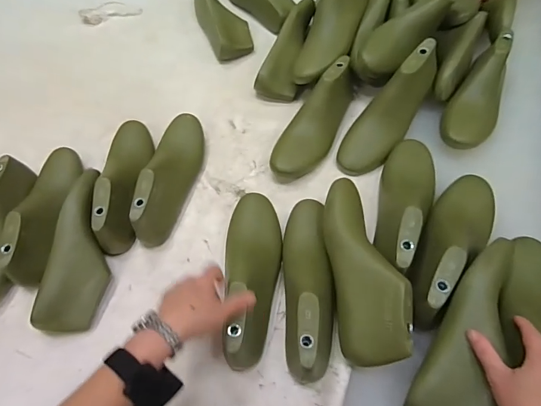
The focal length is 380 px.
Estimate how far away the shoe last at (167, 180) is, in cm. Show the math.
Endpoints: (196, 117), (138, 239)
True span ≈ 23.3 cm
Apparent span = √((196 - 138)² + (239 - 117)²) = 135 px
Distance from the camera = focal length × true span / apparent span = 380 × 23.3 / 135 = 65.6 cm
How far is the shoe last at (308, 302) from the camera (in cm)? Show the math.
Endpoints: (305, 198), (311, 382)
True span ≈ 25.7 cm
Apparent span = √((311 - 305)² + (382 - 198)²) = 184 px
Distance from the camera = focal length × true span / apparent span = 380 × 25.7 / 184 = 53.1 cm
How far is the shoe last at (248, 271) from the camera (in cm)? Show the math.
Endpoints: (255, 193), (249, 368)
True span ≈ 25.2 cm
Apparent span = √((255 - 249)² + (368 - 193)²) = 175 px
Distance from the camera = focal length × true span / apparent span = 380 × 25.2 / 175 = 54.7 cm
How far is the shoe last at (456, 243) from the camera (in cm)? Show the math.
Endpoints: (480, 176), (416, 327)
True span ≈ 22.6 cm
Apparent span = √((480 - 416)² + (327 - 176)²) = 164 px
Distance from the camera = focal length × true span / apparent span = 380 × 22.6 / 164 = 52.4 cm
